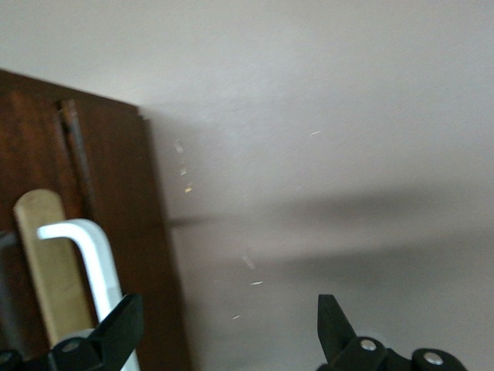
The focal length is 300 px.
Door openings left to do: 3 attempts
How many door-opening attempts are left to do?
There are 3 attempts left to do.
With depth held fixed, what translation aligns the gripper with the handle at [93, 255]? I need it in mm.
Left 80 millimeters; up 23 millimeters
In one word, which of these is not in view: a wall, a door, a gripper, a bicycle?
Bicycle
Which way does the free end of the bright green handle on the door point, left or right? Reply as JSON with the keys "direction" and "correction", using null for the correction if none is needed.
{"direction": "left", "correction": "The handle is white, not bright green."}
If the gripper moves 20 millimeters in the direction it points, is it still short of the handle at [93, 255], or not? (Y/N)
N
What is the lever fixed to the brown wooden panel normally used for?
Opening a door
